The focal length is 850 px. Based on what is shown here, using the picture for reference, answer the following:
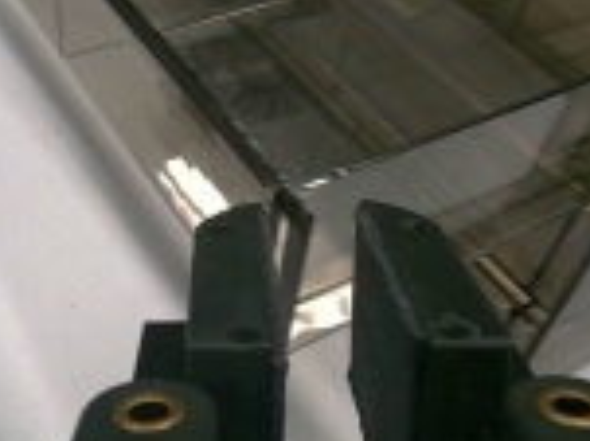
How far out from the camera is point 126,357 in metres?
0.200

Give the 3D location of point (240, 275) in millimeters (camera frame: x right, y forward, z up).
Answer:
(-6, 88, -6)

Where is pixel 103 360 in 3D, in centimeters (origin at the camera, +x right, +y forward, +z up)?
(-4.5, 19.8, -3.3)

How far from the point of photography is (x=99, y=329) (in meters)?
0.204

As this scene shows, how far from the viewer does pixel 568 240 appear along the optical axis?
0.168 m

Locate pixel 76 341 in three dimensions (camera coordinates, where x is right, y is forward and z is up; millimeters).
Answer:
(-53, 201, -29)

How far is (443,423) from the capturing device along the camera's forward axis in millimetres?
77

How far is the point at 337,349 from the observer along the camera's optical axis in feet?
0.694

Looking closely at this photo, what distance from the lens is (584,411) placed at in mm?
73

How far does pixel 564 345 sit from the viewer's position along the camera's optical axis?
0.638ft

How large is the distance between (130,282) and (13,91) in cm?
8.5

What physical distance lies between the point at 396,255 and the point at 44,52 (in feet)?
0.704

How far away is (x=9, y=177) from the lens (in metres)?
0.234

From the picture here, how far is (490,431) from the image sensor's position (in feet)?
0.248
